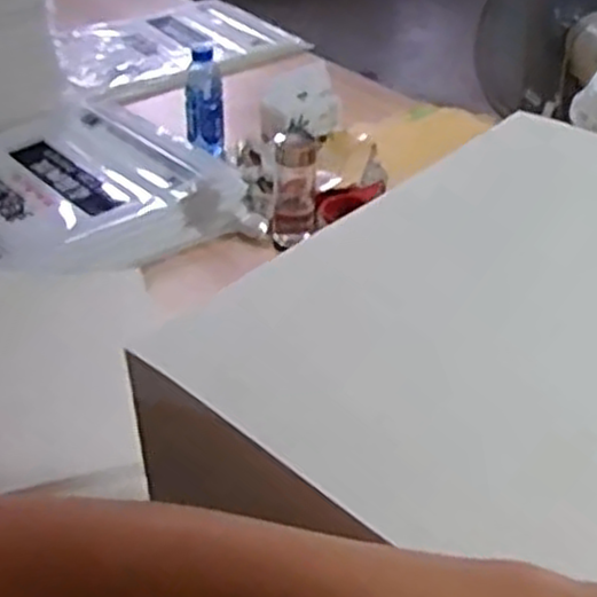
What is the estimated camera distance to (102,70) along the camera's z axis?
1858 millimetres

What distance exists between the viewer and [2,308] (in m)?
1.208

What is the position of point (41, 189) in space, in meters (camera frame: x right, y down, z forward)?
(-0.427, -0.182, 1.398)

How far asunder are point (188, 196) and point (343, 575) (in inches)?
47.02

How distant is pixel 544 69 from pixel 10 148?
1.028 metres

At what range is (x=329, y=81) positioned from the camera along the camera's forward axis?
166.4 centimetres

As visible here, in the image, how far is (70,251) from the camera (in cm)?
128.8

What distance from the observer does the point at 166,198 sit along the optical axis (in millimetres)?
1382

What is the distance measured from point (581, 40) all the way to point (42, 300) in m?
1.094

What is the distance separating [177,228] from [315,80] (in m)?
0.477

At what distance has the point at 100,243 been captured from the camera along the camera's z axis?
4.307ft

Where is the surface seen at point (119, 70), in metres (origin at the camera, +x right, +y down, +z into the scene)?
(-0.399, -0.510, 1.860)

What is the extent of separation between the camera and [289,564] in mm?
281

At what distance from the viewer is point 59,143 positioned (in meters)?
1.548

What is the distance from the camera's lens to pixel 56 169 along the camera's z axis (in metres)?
1.470

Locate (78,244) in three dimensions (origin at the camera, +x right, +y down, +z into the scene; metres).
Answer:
(-0.338, -0.084, 1.298)

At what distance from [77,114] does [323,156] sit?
479mm
